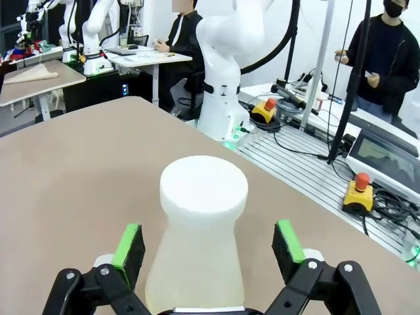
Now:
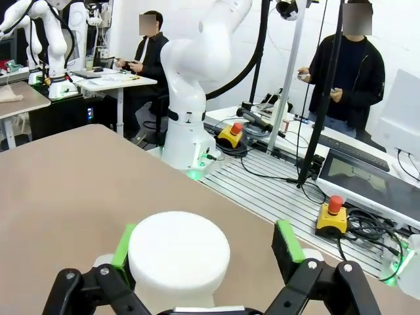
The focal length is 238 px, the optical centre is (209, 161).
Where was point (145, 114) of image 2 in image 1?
[180, 91]
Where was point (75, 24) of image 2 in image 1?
[107, 4]
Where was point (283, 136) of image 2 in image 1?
[316, 114]
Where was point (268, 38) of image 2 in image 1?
[303, 18]
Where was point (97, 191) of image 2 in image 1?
[135, 155]
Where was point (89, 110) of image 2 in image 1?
[124, 86]
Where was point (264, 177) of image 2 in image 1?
[296, 152]
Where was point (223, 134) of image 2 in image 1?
[257, 109]
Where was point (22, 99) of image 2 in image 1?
[57, 76]
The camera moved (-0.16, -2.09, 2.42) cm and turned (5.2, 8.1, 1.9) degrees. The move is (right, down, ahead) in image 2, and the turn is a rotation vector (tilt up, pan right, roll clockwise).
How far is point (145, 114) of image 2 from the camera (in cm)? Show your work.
Match in image 1: (180, 91)
Lens distortion: small
Without the rotation = (180, 91) rotated by (-5.2, -8.1, -1.9) degrees = (144, 114)
Disparity in x = 144 − 145 = -1 px, too small to triangulate
Depth ≈ 283.7 cm
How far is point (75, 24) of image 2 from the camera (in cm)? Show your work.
Match in image 1: (107, 4)
Lens distortion: too large to triangulate
Depth ≈ 315.7 cm
